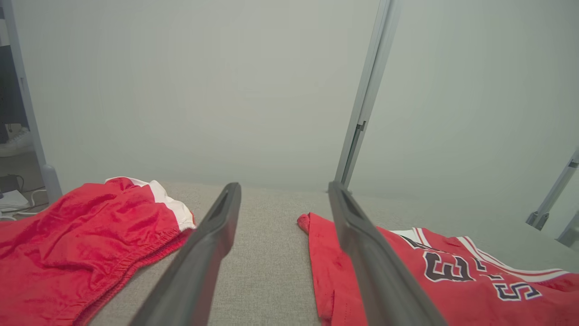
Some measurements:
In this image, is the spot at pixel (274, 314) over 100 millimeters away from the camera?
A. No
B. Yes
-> B
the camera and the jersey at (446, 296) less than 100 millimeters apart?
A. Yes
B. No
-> B
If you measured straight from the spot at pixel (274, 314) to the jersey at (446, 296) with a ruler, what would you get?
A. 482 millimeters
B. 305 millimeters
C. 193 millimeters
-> C
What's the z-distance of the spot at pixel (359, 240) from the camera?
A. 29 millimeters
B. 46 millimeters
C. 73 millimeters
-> C
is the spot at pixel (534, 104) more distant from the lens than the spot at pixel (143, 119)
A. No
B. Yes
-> B
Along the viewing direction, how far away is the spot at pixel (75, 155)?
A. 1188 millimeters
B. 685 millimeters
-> B
